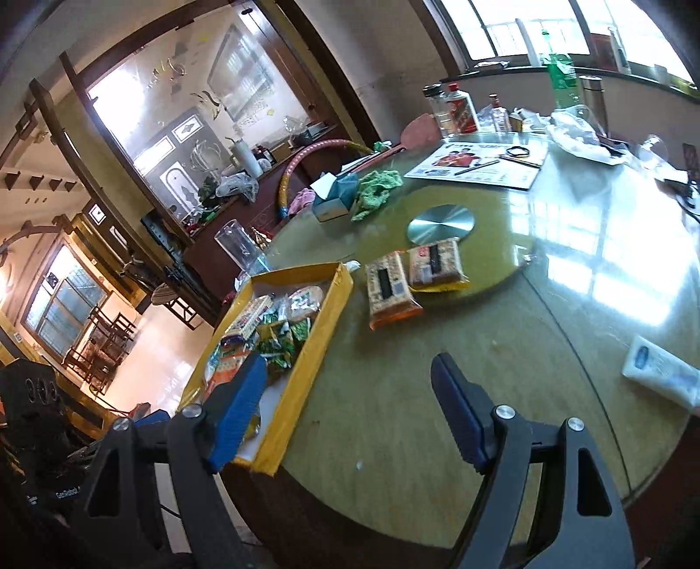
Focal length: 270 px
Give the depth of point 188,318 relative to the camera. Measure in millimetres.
2556 millimetres.
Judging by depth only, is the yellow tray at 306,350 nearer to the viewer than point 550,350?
No.
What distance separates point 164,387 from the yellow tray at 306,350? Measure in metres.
2.55 metres.
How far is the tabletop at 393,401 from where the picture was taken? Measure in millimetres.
288 millimetres.
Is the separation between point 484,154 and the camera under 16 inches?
No.
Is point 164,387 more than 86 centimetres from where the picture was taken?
Yes.
